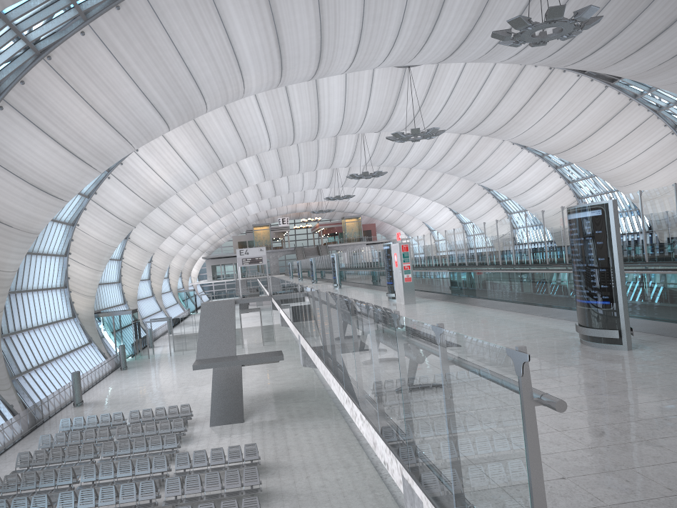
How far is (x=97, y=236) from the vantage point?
45.4 meters

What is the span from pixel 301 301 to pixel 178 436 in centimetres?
1419

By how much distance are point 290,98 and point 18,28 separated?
24.0 metres

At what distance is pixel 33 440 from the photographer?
1066 inches

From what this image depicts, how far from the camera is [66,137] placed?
26.9 m

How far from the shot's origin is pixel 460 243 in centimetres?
2162

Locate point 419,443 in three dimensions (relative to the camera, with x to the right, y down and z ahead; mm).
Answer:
(490, 1145, 3842)

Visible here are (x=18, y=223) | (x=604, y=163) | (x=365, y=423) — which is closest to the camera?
(x=365, y=423)

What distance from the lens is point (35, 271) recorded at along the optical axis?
3883 centimetres

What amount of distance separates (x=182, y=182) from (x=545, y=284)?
39.4 m

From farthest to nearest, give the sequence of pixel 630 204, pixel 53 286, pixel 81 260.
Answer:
pixel 81 260 > pixel 53 286 > pixel 630 204

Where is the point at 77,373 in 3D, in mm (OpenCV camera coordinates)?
(-14106, 6445, 34005)

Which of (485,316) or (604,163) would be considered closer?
(485,316)

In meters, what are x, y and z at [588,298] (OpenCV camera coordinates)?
(3.28, 0.58, 8.36)

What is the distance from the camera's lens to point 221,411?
27673 mm

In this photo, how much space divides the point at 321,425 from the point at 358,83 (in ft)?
87.8

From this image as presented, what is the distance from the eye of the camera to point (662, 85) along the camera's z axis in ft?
124

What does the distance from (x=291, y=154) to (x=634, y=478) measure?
2419 inches

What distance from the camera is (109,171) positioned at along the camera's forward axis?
42.3 metres

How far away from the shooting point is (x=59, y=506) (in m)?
17.0

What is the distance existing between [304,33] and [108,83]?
879 cm

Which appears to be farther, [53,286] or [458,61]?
[53,286]

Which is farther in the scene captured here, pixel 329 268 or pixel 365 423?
pixel 329 268
